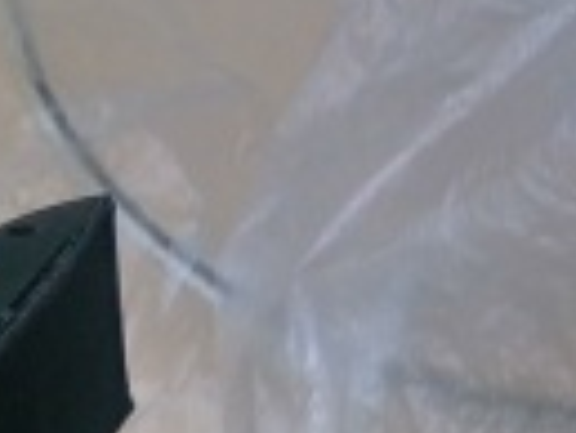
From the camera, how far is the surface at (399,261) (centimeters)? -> Its depth is about 28.0 centimeters.
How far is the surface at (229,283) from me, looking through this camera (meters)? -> Depth: 0.278 meters.
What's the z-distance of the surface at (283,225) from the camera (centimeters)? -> Depth: 28.8 centimeters.
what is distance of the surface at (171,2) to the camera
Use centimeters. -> Somewhere near 35.2 centimeters.
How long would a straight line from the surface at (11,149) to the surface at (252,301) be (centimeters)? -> Just about 9.8 centimeters.
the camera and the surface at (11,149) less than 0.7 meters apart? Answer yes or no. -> Yes
